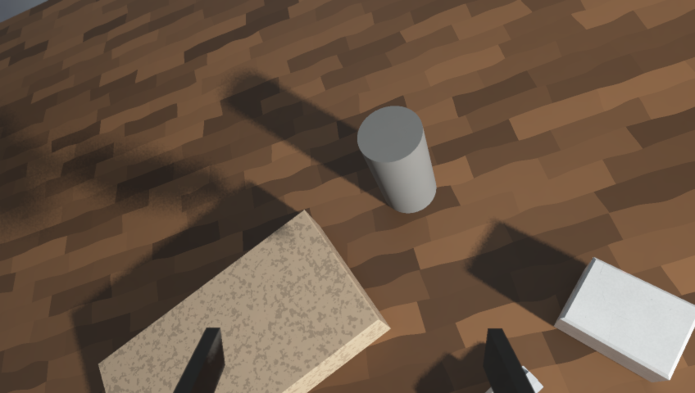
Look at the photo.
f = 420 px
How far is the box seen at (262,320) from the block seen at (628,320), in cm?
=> 17.2 centimeters.
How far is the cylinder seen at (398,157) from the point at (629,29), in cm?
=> 18.9 centimeters.
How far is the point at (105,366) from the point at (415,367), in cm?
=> 17.4 centimeters.
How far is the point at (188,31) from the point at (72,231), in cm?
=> 20.6 centimeters.
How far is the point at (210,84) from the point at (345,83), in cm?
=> 12.3 centimeters.
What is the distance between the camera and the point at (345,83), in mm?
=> 317 millimeters.
